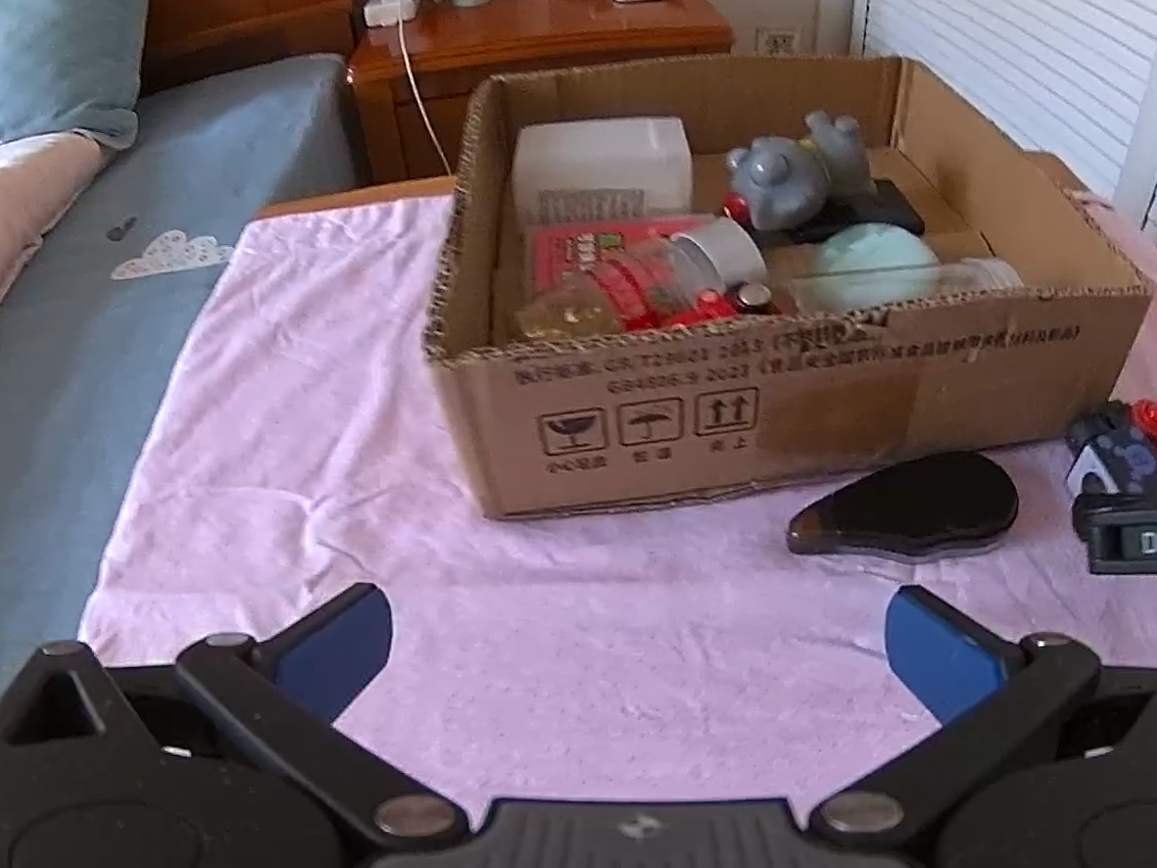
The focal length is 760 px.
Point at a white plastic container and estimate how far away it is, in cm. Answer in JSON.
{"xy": [616, 165], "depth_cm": 33.6}
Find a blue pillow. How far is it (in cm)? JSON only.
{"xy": [37, 50], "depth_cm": 62.6}
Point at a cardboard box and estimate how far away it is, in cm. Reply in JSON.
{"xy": [763, 400], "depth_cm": 23.4}
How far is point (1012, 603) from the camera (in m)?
0.229
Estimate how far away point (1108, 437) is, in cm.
24.3
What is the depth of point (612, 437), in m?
0.236
